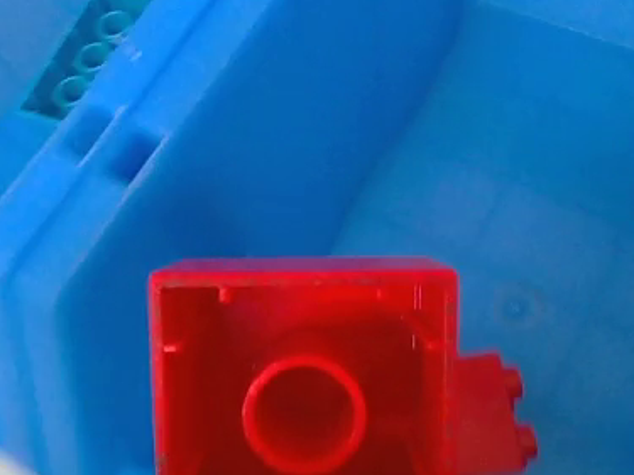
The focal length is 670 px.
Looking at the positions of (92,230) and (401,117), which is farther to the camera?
(401,117)

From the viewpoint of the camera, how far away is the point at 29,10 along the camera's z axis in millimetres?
266

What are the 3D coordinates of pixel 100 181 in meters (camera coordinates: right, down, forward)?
(-0.039, -0.010, 0.121)

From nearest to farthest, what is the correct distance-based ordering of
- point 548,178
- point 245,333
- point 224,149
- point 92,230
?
point 245,333 → point 92,230 → point 224,149 → point 548,178

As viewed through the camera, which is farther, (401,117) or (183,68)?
(401,117)

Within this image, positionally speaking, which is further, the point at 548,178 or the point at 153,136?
the point at 548,178

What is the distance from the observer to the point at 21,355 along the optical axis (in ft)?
0.41

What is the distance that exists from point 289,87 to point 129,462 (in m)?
0.10

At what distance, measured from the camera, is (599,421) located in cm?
19.5

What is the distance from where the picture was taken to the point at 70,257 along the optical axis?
11.5cm

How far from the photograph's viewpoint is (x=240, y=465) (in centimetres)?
7.6

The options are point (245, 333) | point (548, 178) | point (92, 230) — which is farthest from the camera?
point (548, 178)

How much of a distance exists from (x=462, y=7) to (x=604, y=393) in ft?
0.47

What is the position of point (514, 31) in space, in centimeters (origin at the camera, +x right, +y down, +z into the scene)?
(7.5, -7.7, 25.9)

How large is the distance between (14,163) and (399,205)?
0.15 m

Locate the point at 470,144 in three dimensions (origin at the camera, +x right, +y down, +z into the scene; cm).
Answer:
(5.5, -3.3, 24.2)

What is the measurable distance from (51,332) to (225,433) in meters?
0.05

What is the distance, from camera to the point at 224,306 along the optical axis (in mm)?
76

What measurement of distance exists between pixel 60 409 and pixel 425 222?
14.0cm

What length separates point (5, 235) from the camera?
4.64 inches

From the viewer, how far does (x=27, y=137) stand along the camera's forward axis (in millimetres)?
267

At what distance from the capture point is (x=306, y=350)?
0.07 meters

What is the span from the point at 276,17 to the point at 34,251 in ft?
0.22
